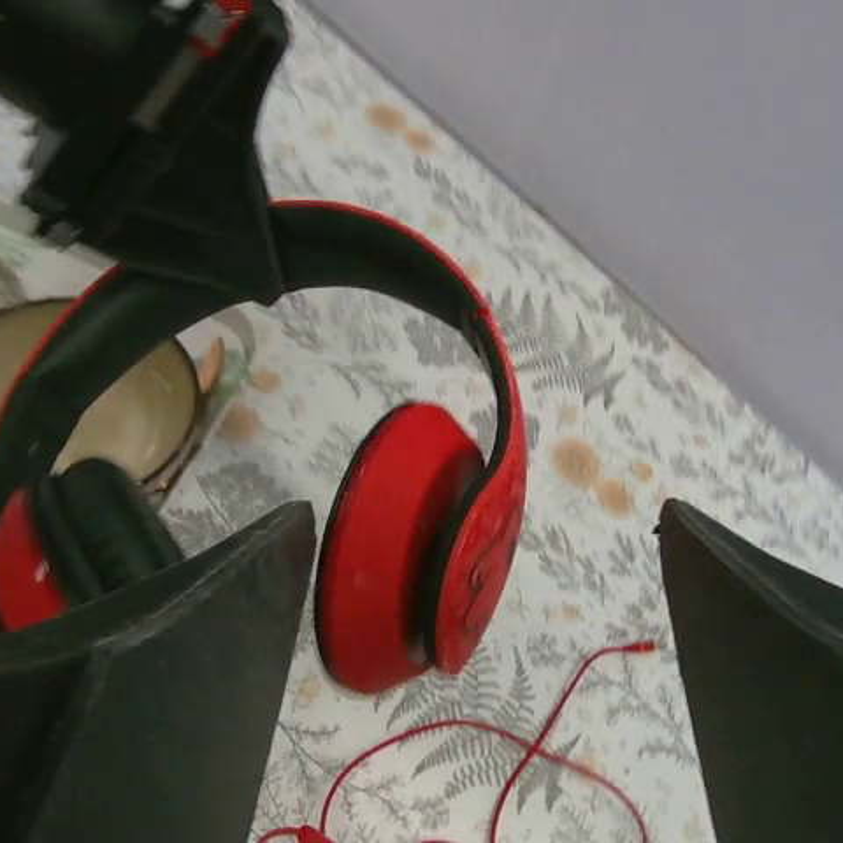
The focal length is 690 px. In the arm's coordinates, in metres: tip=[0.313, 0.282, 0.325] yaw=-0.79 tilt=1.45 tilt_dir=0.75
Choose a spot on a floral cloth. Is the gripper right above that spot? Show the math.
Floral cloth: pixel (634, 425)
Spot straight below the gripper: (451, 567)
Offset right in the image ≈ 0.215 m
Offset up in the image ≈ 0.251 m
Image right, in the arm's axes = (cos(yaw), sin(yaw)) = (cos(-0.79), sin(-0.79)) = (0.704, -0.710)
Image up, in the arm's axes = (-sin(yaw), cos(yaw)) = (0.710, 0.704)
Move = offset right · image right + offset up · image up = 0.215 · (0.704, -0.710) + 0.251 · (0.710, 0.704) = (0.330, 0.024) m
New position = tip + move = (0.313, 0.282) + (0.330, 0.024) = (0.643, 0.306) m
Length of the move = √(0.330² + 0.024²) = 0.331 m
Lined up (within 0.02 m)? 0.331 ≥ 0.02, so no
